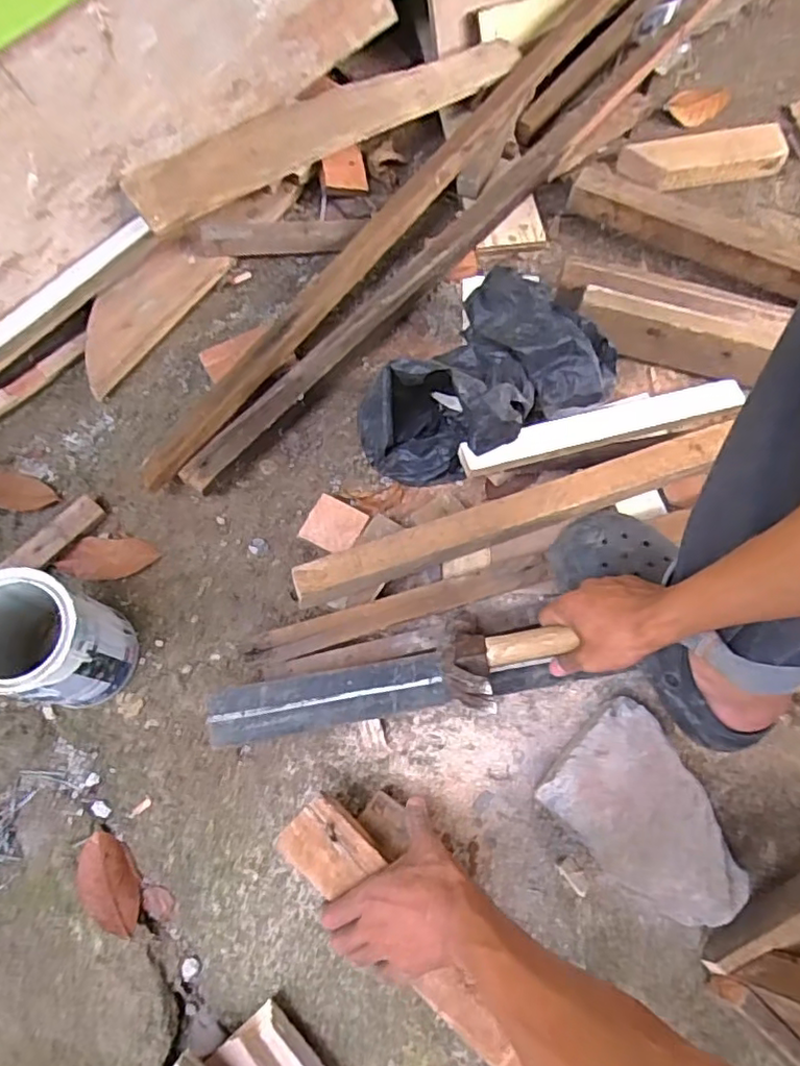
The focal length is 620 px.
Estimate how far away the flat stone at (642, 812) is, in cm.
60.1
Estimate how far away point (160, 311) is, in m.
0.727
